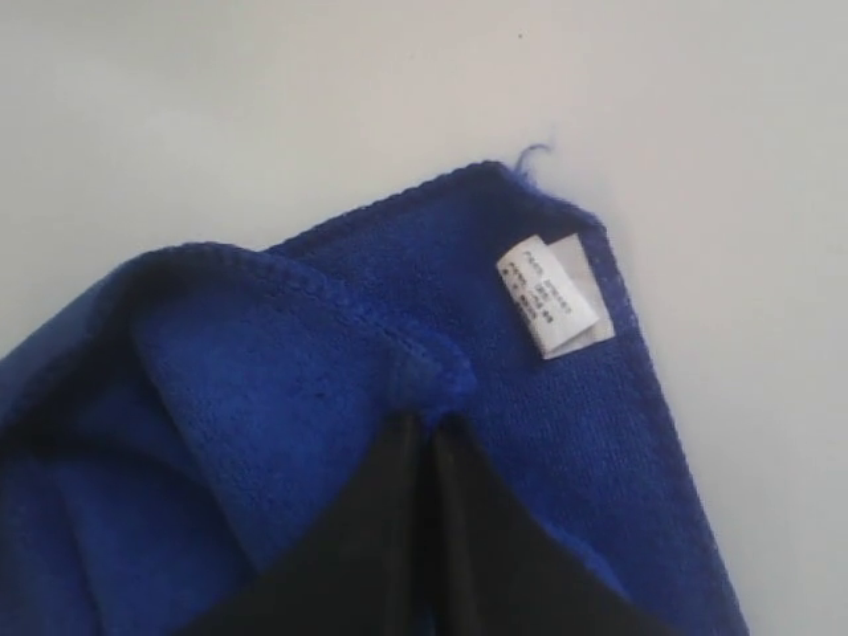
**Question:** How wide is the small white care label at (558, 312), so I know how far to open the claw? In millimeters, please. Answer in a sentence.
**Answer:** The small white care label at (558, 312) is roughly 14 mm across.

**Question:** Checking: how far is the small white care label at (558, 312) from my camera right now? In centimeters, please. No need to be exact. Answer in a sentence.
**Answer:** From the lens, the small white care label at (558, 312) is about 15 cm away.

